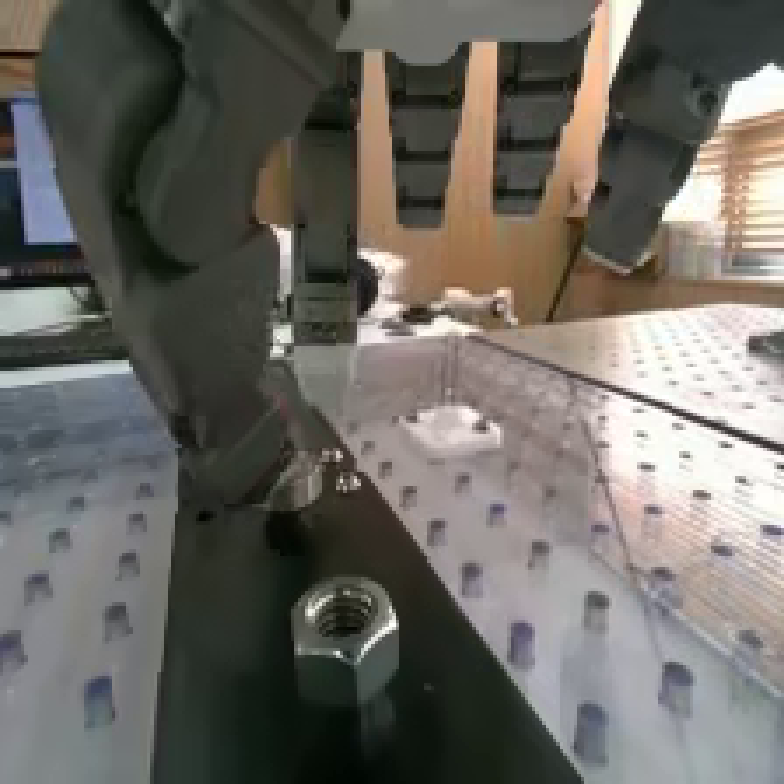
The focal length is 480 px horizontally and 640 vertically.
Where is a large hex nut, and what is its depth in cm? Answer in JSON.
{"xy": [344, 645], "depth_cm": 7.9}
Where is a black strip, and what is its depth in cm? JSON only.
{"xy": [439, 701], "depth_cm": 9.3}
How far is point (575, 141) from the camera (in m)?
3.119
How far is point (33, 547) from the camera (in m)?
0.163
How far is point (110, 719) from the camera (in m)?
0.103
